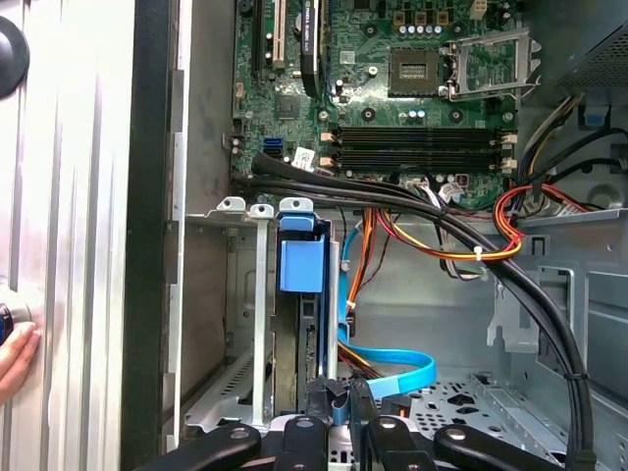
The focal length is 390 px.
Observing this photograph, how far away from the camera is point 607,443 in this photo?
0.209 m

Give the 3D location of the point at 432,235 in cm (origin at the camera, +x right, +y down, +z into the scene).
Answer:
(10.7, -0.4, 35.0)

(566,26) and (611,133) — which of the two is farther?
(611,133)

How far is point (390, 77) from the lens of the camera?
33.9 cm

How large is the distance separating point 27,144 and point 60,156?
3.7 cm

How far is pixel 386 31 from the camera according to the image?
1.120ft

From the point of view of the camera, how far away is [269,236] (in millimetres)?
210

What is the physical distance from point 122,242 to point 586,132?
436 mm

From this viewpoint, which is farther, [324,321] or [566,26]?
[566,26]

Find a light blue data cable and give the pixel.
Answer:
(417, 377)

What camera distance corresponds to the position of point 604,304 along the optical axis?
213mm

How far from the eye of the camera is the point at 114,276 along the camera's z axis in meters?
0.374

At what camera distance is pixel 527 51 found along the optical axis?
0.304 m

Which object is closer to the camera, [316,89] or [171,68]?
[171,68]

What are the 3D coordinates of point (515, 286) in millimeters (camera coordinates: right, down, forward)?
(129, 30, 246)

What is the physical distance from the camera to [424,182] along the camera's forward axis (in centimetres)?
31.7

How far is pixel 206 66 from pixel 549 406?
35.1 cm

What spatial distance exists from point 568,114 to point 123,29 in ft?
1.358

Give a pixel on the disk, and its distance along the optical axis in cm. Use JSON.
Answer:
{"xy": [299, 266], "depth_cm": 20.1}
